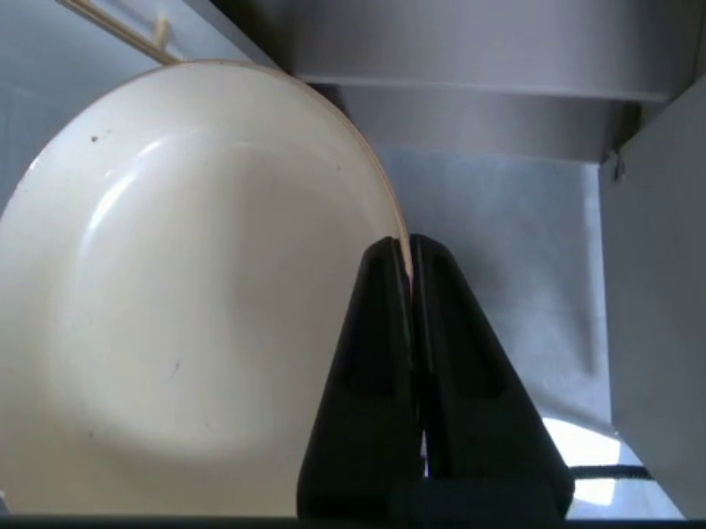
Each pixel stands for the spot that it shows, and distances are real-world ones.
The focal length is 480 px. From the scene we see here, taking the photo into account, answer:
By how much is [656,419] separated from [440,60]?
0.47 meters

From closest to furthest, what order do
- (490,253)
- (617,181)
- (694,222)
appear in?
1. (694,222)
2. (617,181)
3. (490,253)

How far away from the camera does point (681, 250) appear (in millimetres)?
453

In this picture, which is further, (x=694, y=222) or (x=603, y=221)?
(x=603, y=221)

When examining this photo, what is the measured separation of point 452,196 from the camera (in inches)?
35.89

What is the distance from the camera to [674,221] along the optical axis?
467 mm

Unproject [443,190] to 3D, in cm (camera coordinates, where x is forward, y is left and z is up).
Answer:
(91.6, -17.3, 14.2)

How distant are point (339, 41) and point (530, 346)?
612 mm

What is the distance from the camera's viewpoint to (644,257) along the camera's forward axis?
556 mm

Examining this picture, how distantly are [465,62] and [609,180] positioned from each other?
1.039ft

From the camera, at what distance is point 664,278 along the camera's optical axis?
1.630ft

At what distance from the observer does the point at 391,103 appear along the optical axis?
84.2 centimetres

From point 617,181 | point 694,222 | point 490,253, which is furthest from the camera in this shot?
point 490,253

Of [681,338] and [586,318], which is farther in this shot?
[586,318]

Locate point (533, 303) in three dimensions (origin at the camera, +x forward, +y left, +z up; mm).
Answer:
(866, -328, -71)

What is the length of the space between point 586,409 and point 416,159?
551 millimetres

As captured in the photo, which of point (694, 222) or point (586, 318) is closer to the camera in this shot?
point (694, 222)

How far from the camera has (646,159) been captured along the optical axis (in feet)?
1.77

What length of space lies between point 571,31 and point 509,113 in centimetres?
28.7

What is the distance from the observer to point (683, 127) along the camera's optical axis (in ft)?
1.45

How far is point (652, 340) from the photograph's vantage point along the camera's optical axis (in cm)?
53.7

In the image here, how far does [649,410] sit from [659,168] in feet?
0.93

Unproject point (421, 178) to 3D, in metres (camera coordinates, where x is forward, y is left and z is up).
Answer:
(0.927, -0.133, 0.166)
